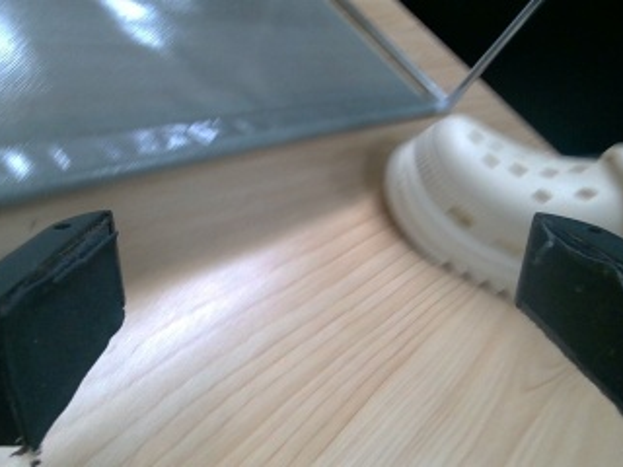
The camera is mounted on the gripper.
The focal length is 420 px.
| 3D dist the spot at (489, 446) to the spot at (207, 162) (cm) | 20.9 |
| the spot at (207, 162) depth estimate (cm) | 23.4 |
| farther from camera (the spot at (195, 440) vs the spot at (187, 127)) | spot at (187, 127) |
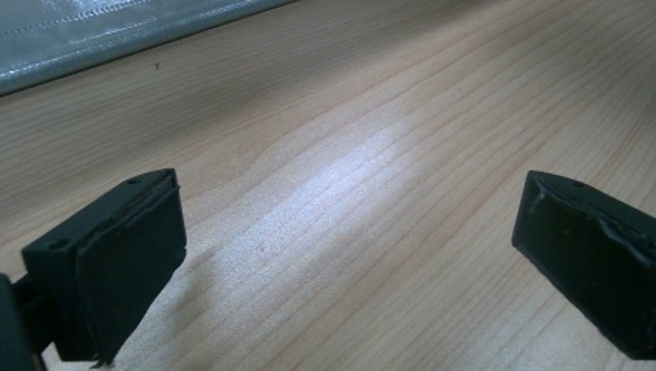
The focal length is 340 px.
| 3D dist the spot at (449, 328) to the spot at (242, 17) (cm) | 17.6 |
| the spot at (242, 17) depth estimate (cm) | 17.7 |
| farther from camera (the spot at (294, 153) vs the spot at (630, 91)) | spot at (630, 91) |
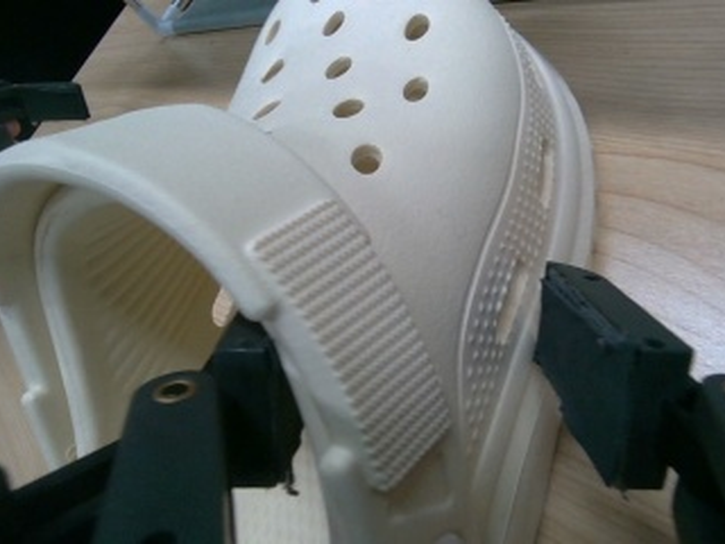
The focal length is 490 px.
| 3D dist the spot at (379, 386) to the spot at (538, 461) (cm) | 4.9 |
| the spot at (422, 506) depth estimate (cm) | 7.4 |
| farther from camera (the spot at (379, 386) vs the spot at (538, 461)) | spot at (538, 461) |
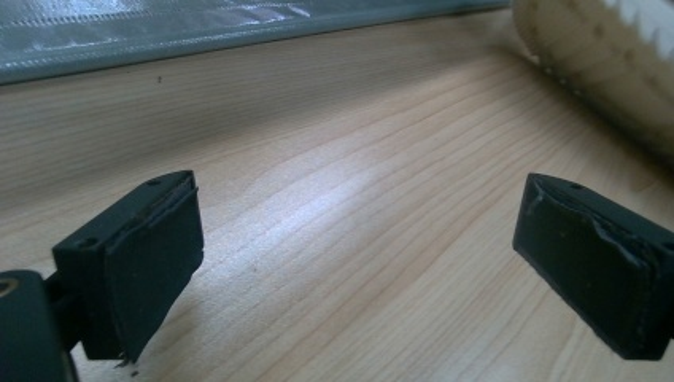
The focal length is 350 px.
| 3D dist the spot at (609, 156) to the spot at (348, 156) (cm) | 23.4 |
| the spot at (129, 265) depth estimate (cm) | 6.4 |
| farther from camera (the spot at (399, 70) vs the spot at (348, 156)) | spot at (399, 70) |
